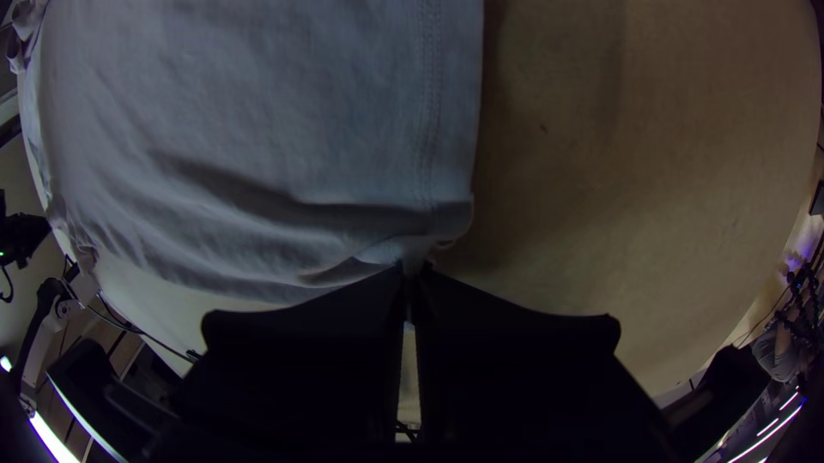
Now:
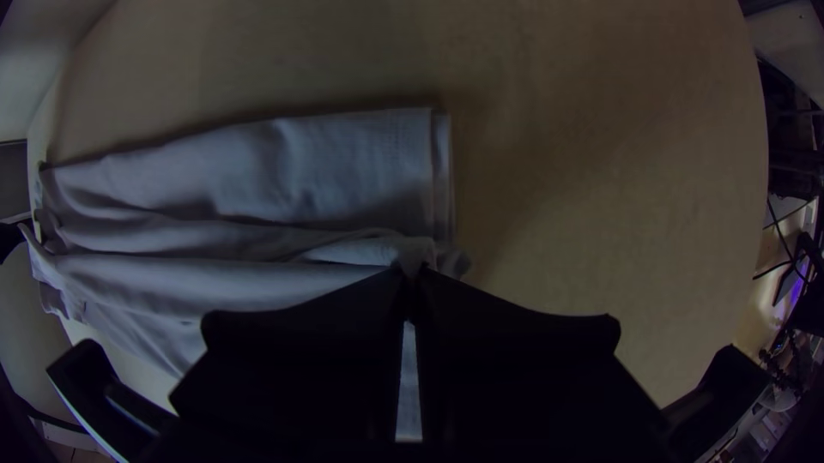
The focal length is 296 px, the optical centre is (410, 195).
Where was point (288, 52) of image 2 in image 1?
out of view
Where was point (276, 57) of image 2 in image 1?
out of view
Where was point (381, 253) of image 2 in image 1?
moved
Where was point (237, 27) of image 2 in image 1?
out of view
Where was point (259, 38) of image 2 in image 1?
out of view
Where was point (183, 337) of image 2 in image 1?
out of view
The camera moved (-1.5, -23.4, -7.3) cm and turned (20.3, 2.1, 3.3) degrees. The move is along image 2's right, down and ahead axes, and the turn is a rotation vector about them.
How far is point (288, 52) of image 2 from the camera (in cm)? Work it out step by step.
Same point in image 1: out of view, so can't triangulate
Estimated depth ~ 12.5 cm
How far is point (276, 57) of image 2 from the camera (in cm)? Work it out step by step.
Same point in image 1: out of view, so can't triangulate
Estimated depth ~ 12.6 cm
